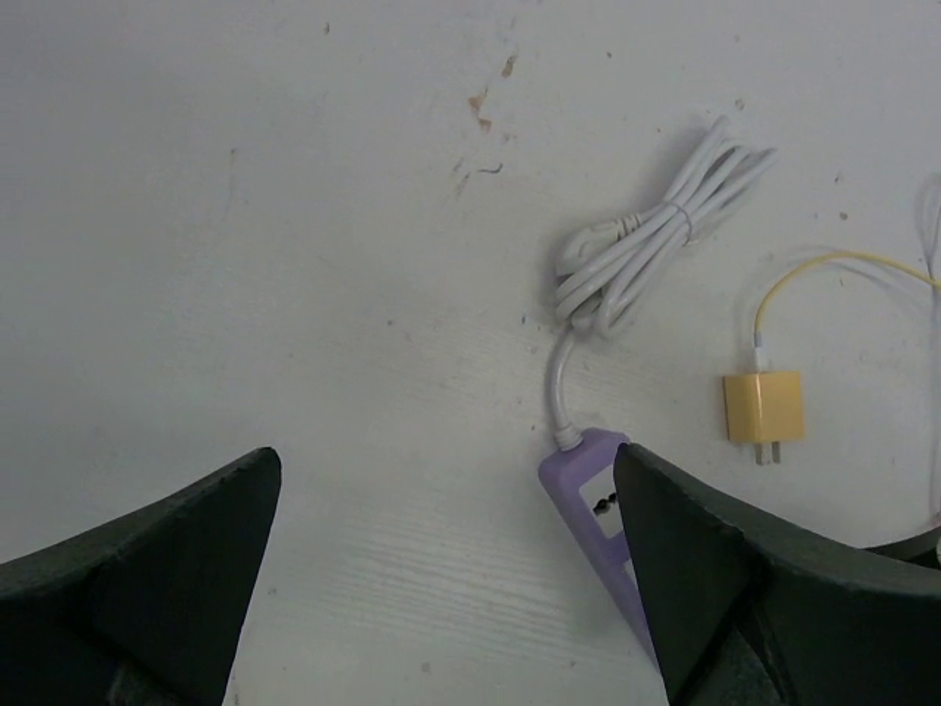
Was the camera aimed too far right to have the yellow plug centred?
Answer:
no
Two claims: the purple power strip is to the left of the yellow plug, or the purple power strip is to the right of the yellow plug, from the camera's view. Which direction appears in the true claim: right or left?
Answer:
left
